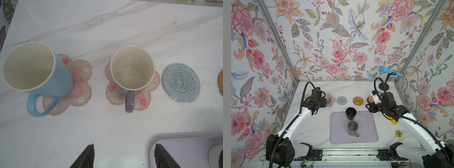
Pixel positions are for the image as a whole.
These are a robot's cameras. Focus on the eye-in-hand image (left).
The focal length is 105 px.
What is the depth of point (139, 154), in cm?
24.5
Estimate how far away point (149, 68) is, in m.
0.22
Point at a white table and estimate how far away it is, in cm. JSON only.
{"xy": [58, 138], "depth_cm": 24.4}
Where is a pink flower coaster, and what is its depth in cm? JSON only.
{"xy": [80, 91], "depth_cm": 27.2}
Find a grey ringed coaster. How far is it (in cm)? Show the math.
Pixel: (180, 82)
Edges: (181, 63), (181, 102)
Apparent size = 102 - 63 = 39 px
Actual size ~ 10.7 cm
Depth = focal length * actual size / apparent size = 105 * 10.7 / 39 = 28.8 cm
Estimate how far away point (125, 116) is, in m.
0.27
